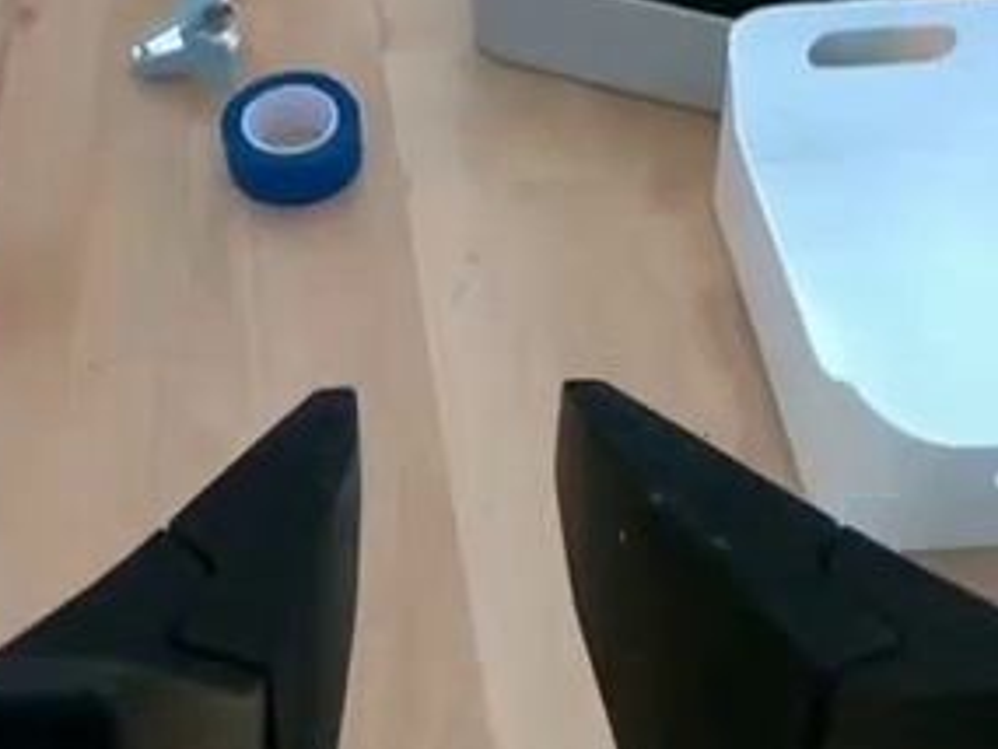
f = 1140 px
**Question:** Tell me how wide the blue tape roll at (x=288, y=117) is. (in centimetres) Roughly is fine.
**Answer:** Around 6 centimetres.

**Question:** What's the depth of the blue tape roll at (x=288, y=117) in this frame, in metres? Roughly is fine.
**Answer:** Around 0.51 metres.

